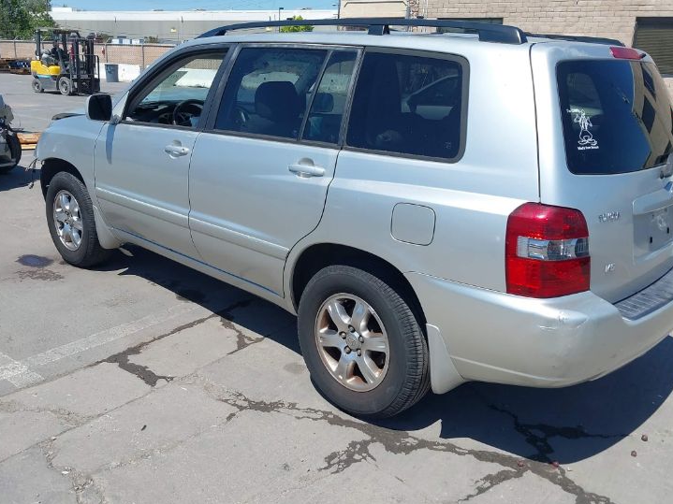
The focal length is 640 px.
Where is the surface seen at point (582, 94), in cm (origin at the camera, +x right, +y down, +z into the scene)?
(109, -70, 281)

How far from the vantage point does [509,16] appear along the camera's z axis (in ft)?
79.4

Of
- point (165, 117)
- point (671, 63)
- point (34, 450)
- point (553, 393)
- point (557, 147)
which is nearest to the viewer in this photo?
point (557, 147)

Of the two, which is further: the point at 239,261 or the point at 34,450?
the point at 239,261

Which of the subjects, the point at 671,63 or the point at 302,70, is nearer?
the point at 302,70

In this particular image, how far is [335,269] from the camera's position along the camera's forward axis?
129 inches

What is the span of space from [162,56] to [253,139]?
57.2 inches

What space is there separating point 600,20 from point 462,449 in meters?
22.9

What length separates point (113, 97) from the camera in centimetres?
494

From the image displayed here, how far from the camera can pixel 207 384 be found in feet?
12.2

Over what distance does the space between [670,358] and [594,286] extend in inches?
73.7

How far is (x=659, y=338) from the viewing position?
311cm

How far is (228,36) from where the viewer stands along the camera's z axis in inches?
165

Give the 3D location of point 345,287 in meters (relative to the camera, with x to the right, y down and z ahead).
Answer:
(0.05, 0.18, 3.22)

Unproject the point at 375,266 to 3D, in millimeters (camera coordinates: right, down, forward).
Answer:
(192, 73, 3140)

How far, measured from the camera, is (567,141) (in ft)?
8.66

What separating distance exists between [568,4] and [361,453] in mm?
23498

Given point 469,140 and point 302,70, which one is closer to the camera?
point 469,140

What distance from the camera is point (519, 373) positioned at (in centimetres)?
276

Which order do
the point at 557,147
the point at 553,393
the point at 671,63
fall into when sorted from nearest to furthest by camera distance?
the point at 557,147 → the point at 553,393 → the point at 671,63

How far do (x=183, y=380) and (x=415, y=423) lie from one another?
136cm

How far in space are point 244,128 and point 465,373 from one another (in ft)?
6.30

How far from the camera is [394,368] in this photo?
3.11 meters
